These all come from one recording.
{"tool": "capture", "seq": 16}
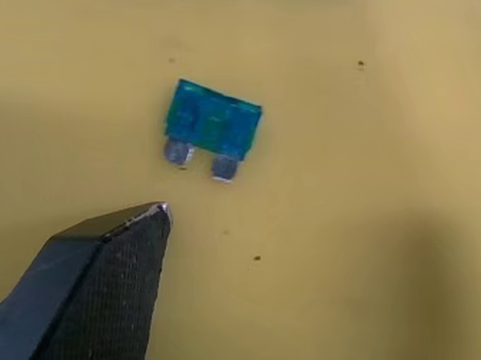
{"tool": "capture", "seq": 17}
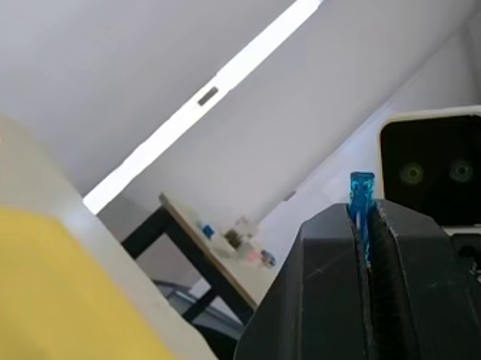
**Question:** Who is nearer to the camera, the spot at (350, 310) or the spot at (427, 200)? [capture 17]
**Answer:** The spot at (350, 310)

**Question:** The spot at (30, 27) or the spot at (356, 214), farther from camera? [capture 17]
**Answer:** The spot at (30, 27)

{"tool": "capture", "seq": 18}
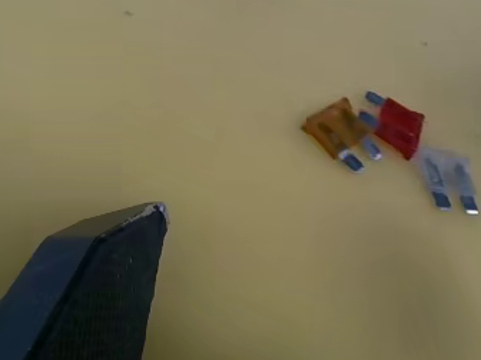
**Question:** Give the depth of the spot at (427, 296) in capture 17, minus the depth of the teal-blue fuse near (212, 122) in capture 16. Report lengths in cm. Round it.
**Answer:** -5 cm

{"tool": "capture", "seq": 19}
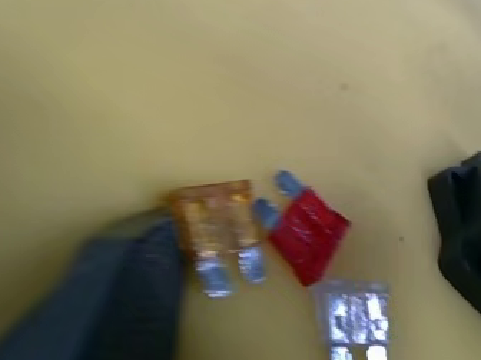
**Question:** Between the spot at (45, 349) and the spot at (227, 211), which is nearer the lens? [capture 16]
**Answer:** The spot at (45, 349)

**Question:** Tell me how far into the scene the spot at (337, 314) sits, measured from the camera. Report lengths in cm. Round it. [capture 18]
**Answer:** 11 cm

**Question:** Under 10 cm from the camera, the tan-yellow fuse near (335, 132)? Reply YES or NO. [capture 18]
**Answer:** NO

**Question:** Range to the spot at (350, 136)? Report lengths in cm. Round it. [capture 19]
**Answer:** 15 cm

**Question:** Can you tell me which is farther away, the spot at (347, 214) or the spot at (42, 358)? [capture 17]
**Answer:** The spot at (42, 358)

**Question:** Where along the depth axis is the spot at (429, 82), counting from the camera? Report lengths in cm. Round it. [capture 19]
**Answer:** 19 cm

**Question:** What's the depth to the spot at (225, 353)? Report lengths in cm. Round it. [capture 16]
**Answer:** 10 cm

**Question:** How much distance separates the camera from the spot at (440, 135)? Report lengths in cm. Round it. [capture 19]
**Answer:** 18 cm

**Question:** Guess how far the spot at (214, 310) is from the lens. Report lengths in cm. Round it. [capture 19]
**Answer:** 10 cm

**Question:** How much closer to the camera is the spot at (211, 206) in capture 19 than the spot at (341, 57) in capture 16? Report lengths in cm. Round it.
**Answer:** 4 cm

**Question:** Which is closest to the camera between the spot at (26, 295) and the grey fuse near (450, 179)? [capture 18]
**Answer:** The spot at (26, 295)

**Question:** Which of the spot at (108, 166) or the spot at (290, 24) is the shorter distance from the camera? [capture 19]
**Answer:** The spot at (108, 166)

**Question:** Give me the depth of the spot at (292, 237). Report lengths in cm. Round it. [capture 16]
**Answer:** 11 cm

